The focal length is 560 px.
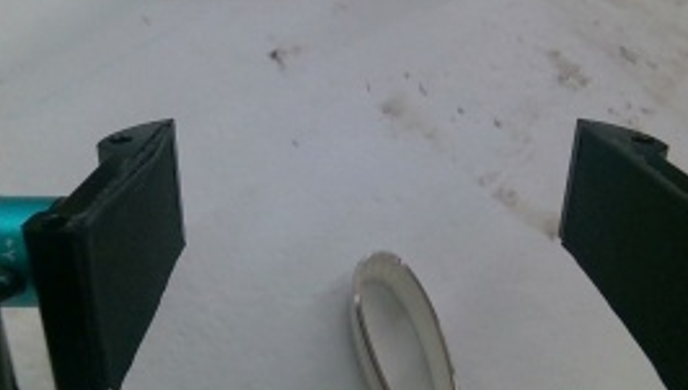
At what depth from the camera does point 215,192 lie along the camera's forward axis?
183mm

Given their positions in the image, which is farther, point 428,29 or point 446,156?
point 428,29

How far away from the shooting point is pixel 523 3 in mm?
246

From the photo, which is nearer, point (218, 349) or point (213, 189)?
point (218, 349)

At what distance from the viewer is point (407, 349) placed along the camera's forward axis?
16.1 centimetres

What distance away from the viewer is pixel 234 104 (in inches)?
7.99

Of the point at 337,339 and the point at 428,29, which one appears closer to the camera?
the point at 337,339

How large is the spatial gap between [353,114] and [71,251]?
0.474 feet

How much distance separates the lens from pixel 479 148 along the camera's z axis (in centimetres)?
20.1

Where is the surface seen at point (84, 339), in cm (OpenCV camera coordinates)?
(-3.4, 1.9, 7.3)

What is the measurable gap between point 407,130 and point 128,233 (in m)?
0.135

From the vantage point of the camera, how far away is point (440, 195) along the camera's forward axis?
19.0cm

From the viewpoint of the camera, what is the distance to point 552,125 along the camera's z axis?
209 millimetres

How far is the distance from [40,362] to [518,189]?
6.06 inches

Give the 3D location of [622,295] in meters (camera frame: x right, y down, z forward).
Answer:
(0.045, 0.016, 0.093)

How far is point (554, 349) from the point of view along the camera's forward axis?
16.5cm

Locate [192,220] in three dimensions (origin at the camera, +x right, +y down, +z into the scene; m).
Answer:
(-0.048, 0.008, 0.177)

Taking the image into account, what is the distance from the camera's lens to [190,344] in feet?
0.515

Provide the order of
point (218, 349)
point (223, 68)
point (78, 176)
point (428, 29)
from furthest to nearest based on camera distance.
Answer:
1. point (428, 29)
2. point (223, 68)
3. point (78, 176)
4. point (218, 349)

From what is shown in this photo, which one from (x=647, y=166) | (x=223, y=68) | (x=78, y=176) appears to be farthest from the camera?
(x=223, y=68)

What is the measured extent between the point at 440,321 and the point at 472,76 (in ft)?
0.332

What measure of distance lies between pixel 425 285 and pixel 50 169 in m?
0.127

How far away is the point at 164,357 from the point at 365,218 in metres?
0.073
